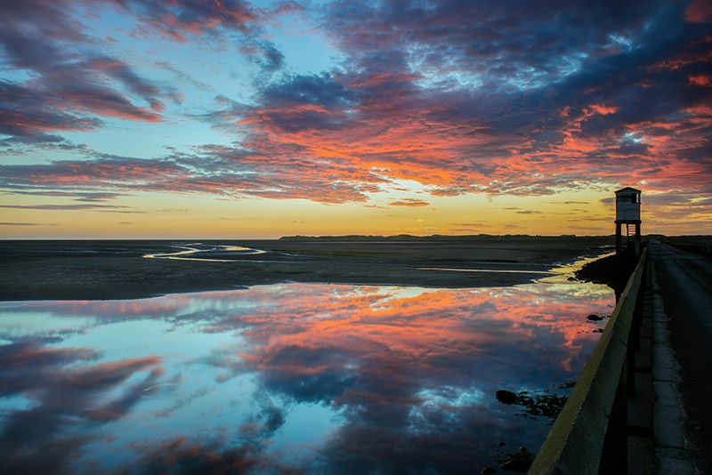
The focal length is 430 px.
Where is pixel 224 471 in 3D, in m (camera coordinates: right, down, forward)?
(-1.72, 3.07, 5.66)

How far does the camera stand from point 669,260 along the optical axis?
134 feet

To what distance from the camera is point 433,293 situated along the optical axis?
72.2ft

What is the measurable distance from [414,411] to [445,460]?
1.59 m

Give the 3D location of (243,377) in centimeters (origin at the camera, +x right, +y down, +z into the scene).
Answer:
(-237, 295, 912)

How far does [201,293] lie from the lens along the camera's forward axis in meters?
22.5

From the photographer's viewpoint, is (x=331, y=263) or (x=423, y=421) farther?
(x=331, y=263)

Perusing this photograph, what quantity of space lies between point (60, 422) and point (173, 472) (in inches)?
111

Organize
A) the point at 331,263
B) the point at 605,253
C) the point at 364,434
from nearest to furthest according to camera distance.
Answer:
the point at 364,434
the point at 331,263
the point at 605,253

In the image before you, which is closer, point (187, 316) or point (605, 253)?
point (187, 316)

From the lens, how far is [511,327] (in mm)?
13703

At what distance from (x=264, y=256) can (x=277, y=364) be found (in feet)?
174

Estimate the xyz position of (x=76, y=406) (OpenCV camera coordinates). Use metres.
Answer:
(-4.93, 3.00, 7.66)

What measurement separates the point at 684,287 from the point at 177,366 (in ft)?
66.9

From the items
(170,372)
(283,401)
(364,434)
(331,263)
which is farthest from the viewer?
(331,263)

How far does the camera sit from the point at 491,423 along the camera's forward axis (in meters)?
6.78

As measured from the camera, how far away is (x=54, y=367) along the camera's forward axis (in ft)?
32.1

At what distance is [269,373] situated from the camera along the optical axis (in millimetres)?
9383

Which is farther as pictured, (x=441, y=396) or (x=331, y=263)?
(x=331, y=263)

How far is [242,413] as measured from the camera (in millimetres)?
7410

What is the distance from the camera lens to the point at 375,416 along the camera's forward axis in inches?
284

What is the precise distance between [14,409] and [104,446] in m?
2.57

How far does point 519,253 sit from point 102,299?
206 ft
